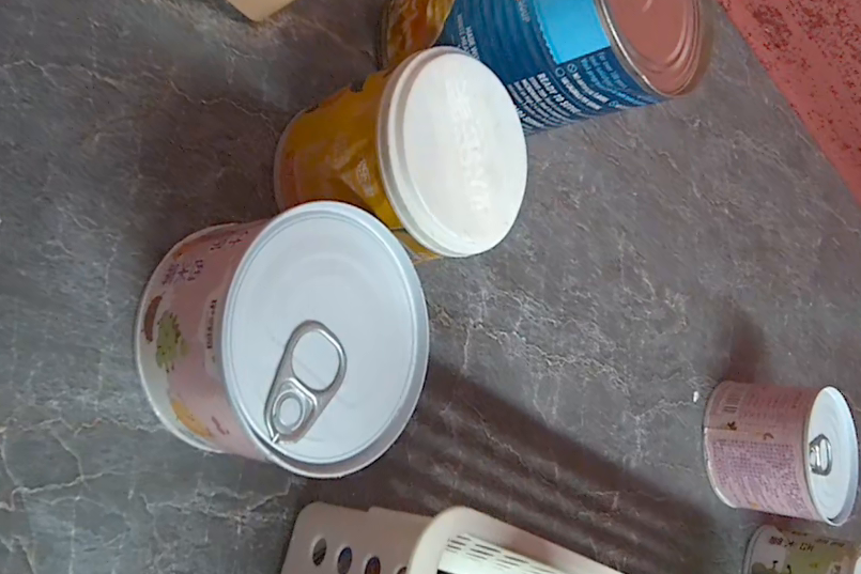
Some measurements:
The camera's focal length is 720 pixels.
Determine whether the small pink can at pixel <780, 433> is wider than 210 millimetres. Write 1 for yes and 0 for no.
0

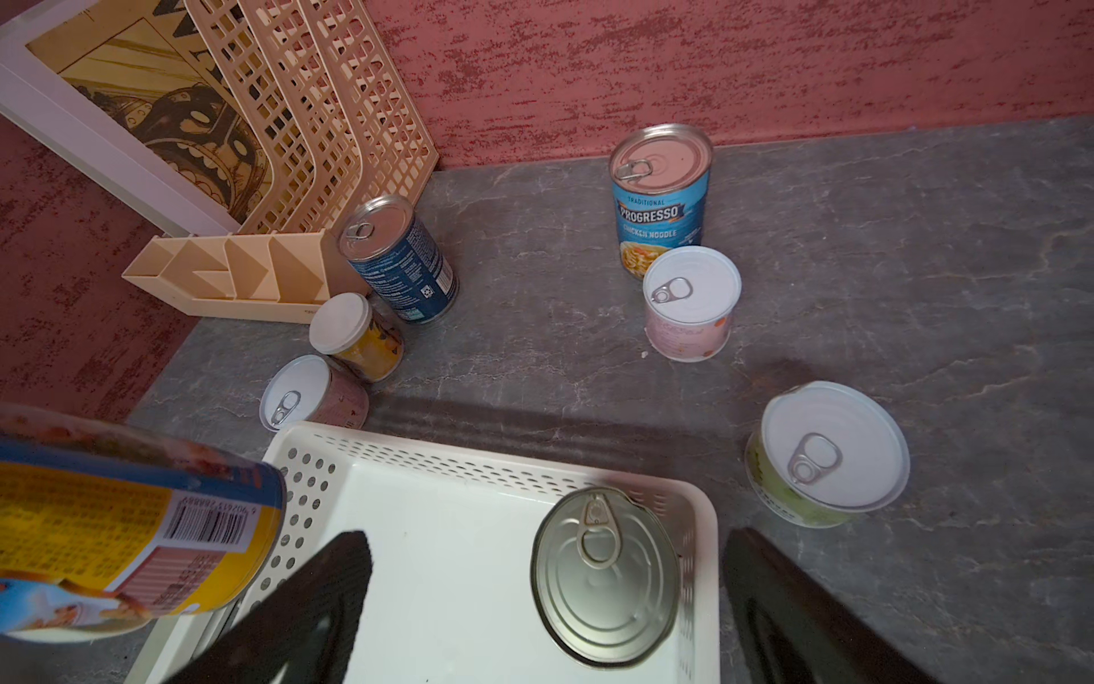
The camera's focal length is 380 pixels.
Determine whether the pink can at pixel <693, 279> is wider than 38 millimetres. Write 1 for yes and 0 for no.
1

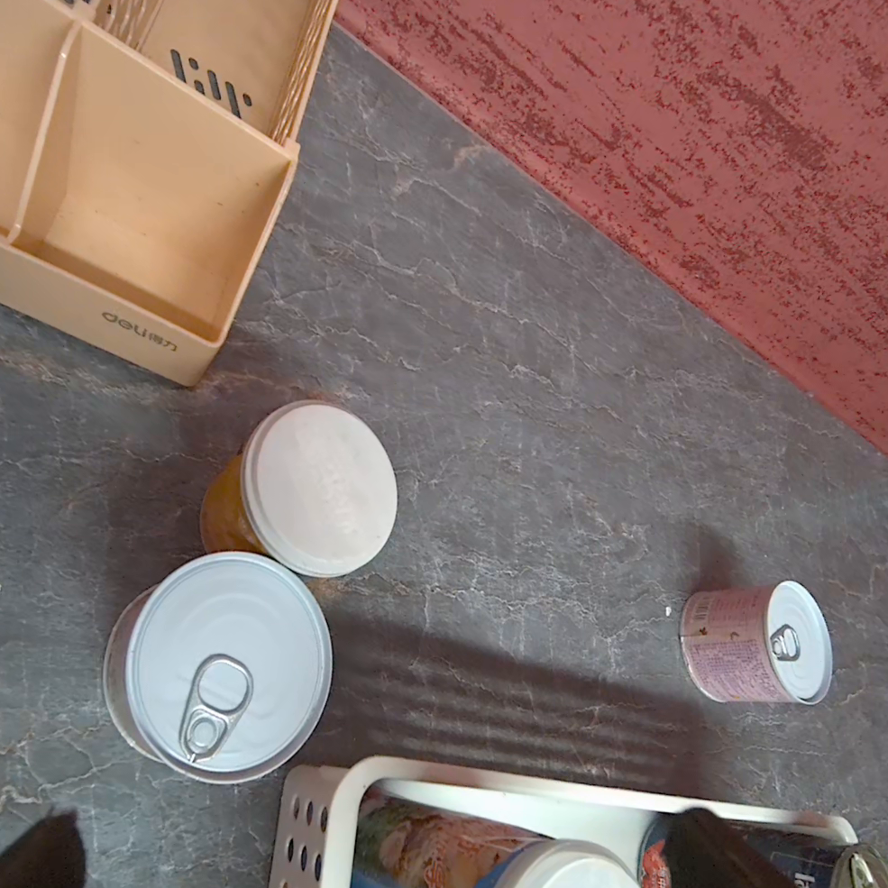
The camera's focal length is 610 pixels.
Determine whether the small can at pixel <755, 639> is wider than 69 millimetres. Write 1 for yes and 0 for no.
1

